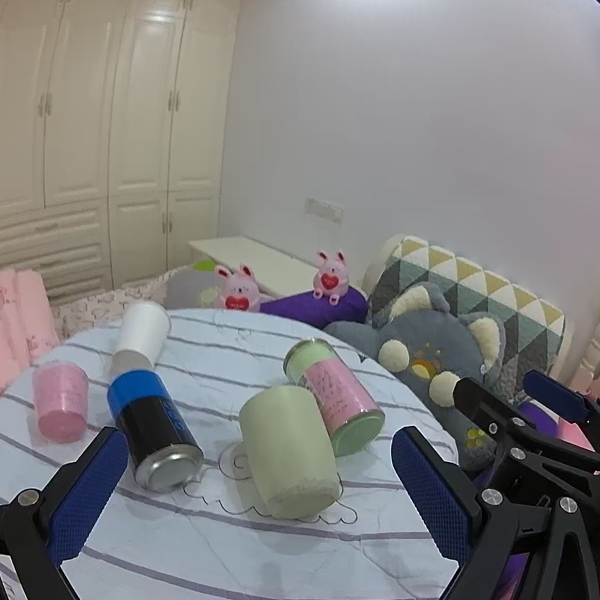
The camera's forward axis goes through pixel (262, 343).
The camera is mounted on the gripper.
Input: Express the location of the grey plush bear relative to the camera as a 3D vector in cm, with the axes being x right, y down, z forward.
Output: [46.7, 3.1, 77.7]
